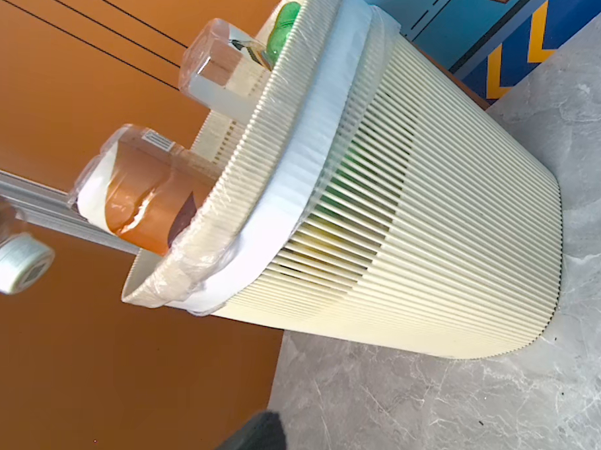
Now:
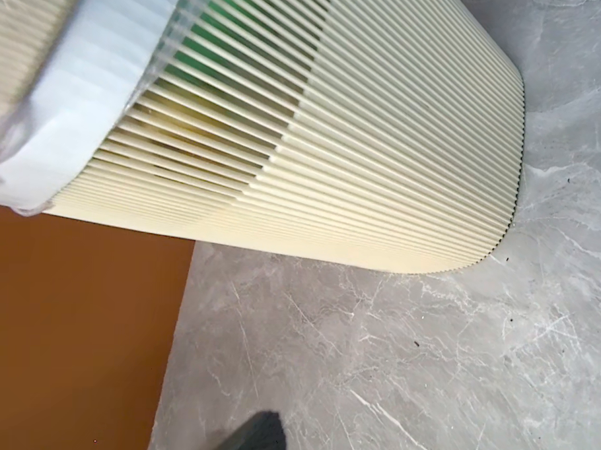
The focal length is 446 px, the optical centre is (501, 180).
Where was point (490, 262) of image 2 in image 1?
[541, 342]
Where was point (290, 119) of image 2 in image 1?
[387, 233]
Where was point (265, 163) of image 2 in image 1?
[369, 265]
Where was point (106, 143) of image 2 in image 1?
[276, 258]
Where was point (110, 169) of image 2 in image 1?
[273, 276]
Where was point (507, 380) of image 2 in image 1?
[562, 449]
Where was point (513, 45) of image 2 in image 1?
[548, 155]
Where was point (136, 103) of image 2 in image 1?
[297, 231]
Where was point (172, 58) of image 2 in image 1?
[318, 200]
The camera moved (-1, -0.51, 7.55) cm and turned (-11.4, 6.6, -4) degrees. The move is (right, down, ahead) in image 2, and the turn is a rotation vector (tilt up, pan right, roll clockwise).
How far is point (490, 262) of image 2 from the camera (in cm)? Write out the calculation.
Same point in image 1: (541, 342)
Lens distortion: small, but non-square pixels can throw off triangulation
Estimated depth ≈ 36.7 cm
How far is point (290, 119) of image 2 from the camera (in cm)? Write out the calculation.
Same point in image 1: (387, 233)
Lens distortion: small
With the camera's turn undone = (387, 233) rotated by (11.4, -6.6, 4) degrees = (330, 134)
Shift in x = 330 − 290 = 40 px
Pixels from centre = 330 − 501 = -171 px
Depth = (focal length × move right − pixels from centre × move ahead) ÷ shift = (446 × (-1) − (-171) × 7.55) ÷ 40 = (-446 − (-1291.05)) ÷ 40 = 845.05 ÷ 40 = 21.1 cm
